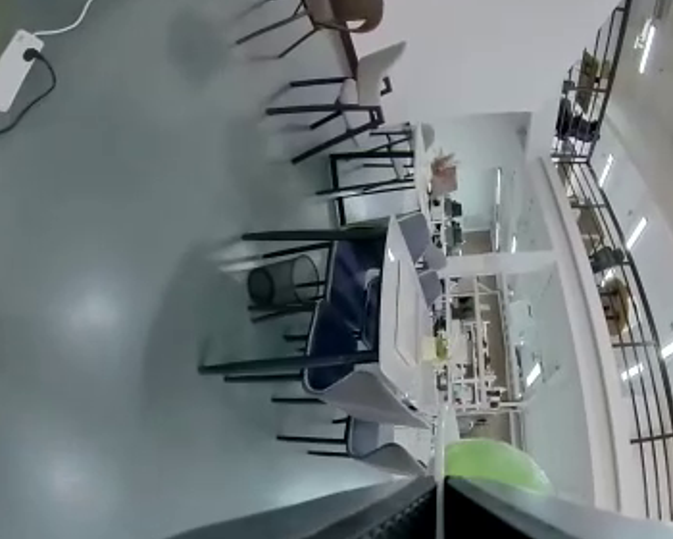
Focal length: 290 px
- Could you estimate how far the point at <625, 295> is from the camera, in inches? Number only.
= 109.3
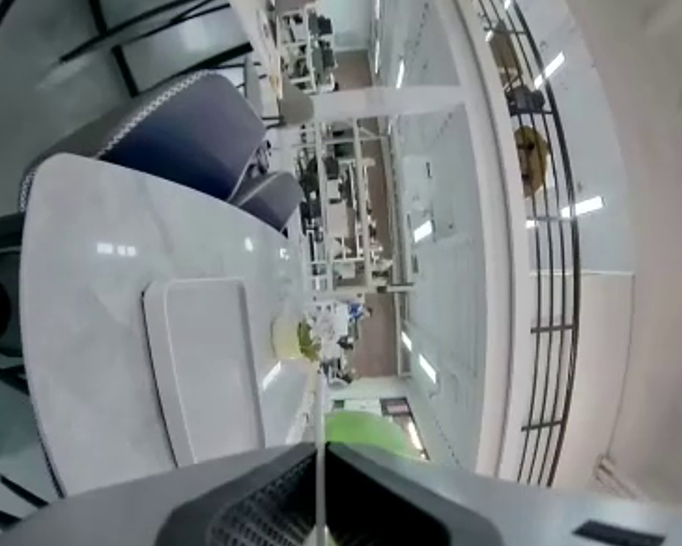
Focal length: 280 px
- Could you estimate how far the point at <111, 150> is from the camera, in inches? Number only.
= 11.5
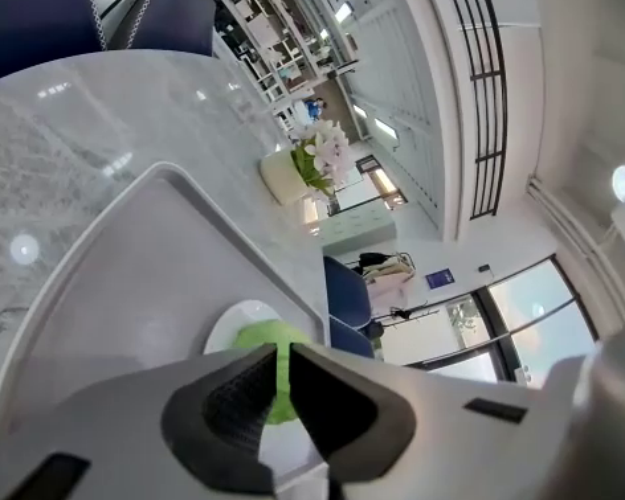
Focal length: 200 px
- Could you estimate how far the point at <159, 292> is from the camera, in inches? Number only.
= 4.8
